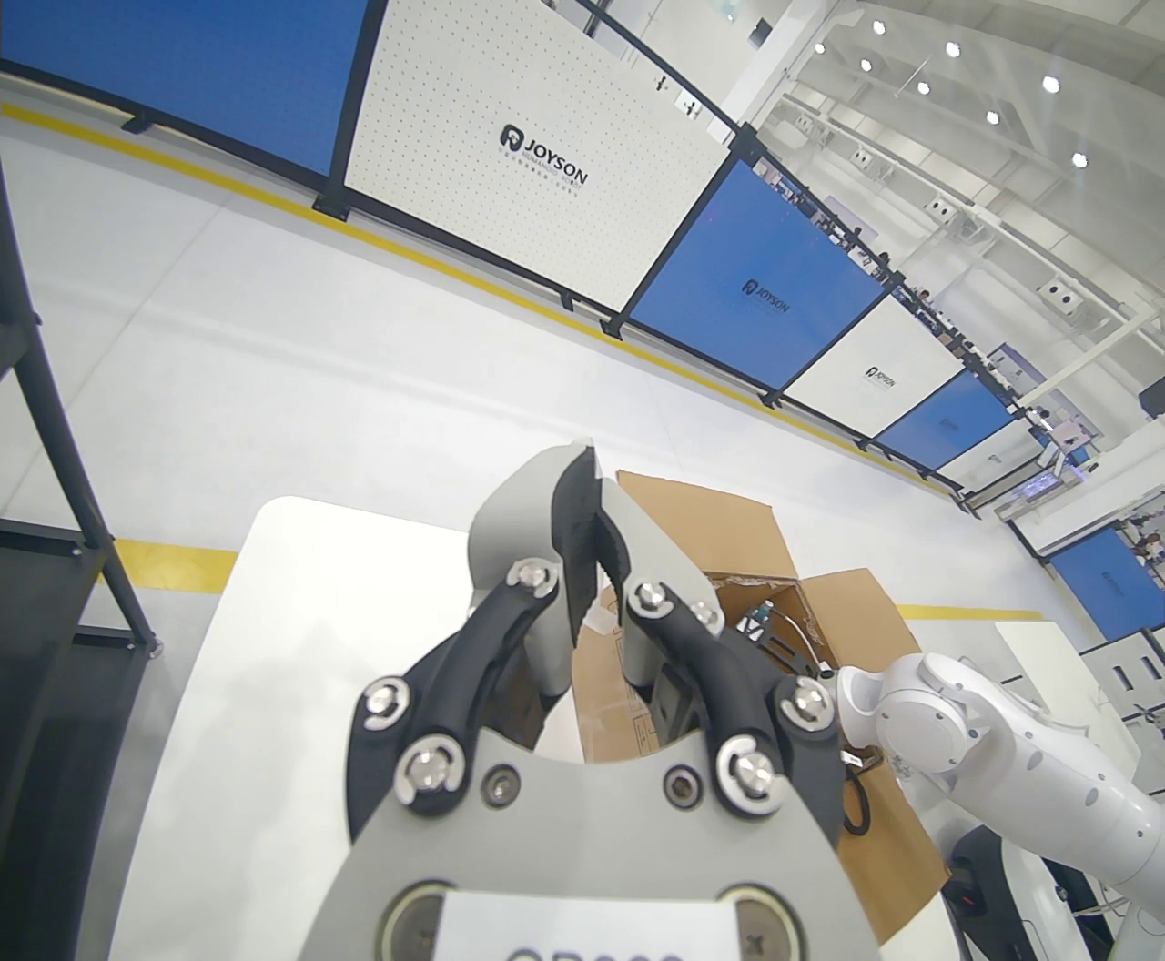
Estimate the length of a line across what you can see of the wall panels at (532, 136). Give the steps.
Actual size ≈ 142.5 cm
Edge pixels: (371, 61), (689, 210)
Size in the image = √((689 - 371)² + (210 - 61)²) = 351 px
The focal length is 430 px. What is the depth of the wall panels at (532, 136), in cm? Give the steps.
Depth = focal length · actual size / size in the image = 430 · 142.5 / 351 = 174.6 cm
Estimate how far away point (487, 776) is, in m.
0.061
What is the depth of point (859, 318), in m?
2.655
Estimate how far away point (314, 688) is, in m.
0.384
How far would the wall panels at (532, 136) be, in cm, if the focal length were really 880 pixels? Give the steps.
Depth = focal length · actual size / size in the image = 880 · 142.5 / 351 = 357.3 cm
